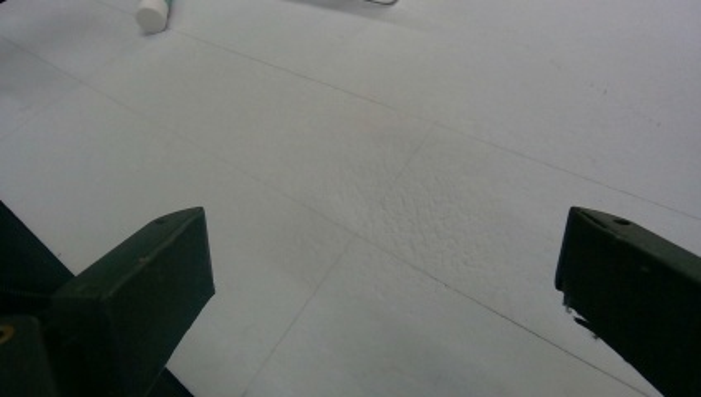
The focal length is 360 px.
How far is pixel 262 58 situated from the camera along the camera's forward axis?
30.0cm

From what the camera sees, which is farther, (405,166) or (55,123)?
(55,123)

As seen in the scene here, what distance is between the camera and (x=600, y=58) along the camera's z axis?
24.4 cm

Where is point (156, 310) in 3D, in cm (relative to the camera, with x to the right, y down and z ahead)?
(-3.7, 2.1, 6.8)

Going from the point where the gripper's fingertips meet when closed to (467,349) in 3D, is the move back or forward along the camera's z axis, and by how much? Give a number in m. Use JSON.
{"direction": "forward", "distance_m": 0.050}

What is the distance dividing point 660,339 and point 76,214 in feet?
0.982

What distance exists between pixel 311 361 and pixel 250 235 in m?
0.080

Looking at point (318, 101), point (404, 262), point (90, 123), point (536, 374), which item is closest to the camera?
point (536, 374)

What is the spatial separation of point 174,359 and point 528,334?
172 millimetres

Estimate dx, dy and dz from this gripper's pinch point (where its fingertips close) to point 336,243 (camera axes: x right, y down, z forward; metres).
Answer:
(-0.016, 0.019, 0.088)

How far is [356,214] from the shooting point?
0.209 metres

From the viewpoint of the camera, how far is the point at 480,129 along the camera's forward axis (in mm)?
227

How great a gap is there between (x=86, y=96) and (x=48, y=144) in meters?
0.054

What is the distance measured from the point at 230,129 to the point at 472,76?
177 mm

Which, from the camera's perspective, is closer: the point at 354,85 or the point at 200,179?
the point at 200,179

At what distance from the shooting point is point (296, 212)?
215mm

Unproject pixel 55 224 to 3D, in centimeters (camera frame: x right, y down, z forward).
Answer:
(-19.8, 1.8, 23.9)

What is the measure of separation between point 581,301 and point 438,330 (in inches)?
3.60

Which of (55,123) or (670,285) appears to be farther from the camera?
(55,123)

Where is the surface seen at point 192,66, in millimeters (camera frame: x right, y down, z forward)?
(-136, -113, 309)

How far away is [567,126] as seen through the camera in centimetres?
21.9

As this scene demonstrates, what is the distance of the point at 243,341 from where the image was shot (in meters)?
0.180

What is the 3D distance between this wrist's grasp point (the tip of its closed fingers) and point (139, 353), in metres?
0.071

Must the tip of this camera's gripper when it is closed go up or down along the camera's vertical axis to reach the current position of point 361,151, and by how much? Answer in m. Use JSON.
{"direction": "up", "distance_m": 0.037}

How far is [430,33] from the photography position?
0.284m

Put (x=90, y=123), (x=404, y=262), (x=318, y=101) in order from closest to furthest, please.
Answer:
(x=404, y=262) < (x=318, y=101) < (x=90, y=123)

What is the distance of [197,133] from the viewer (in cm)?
26.5
